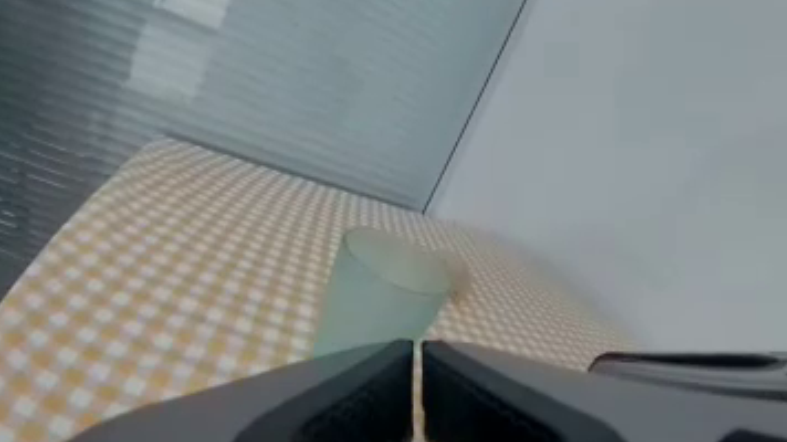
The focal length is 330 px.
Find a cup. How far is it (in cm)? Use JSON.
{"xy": [385, 292], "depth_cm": 17.8}
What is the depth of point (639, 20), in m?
0.55
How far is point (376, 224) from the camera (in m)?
0.54
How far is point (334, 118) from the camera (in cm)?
61.0
